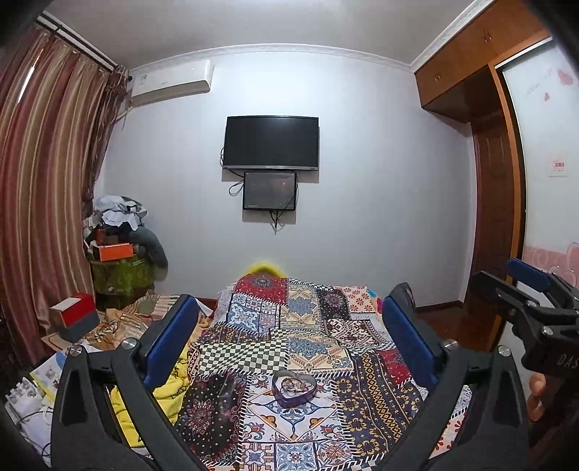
How far away from the viewer does the point at (123, 104) sit (feet)? A rough figure will do.
5 ft
How far are the point at (129, 270) and the point at (292, 49) from each other (feet)? A rough figure will do.
8 ft
In terms of distance from the camera, by what margin does the point at (169, 194) exceed the point at (129, 270) (feet)? A rough figure will do.
1 ft
Of the point at (102, 228) and the point at (292, 49), which sits deeper in the scene?
The point at (292, 49)
What depth would a depth sensor at the camera report for the point at (426, 74) (feet)? A rough figure will do.
5 ft
Estimate how far from the lens the point at (357, 192) is. Give it in feet. A rough figure will do.
6 ft
